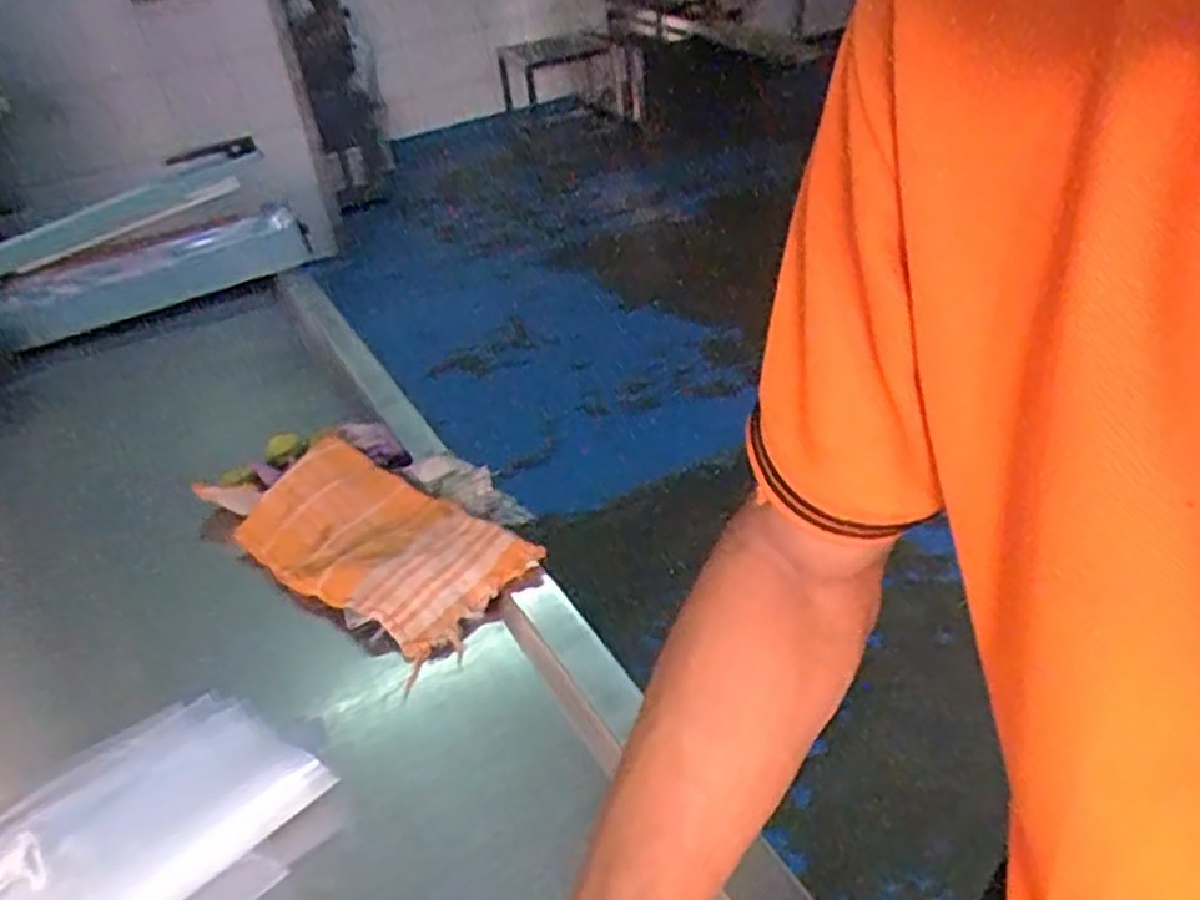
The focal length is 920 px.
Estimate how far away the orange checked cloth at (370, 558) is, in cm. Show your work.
Edge pixels: (286, 474), (480, 615)
Real size: about 19.8 cm
Size in pixels = sqrt((480 - 286)^2 + (615 - 474)^2) = 240 px
Distance = focal length * real size / size in pixels = 920 * 19.8 / 240 = 75.9 cm
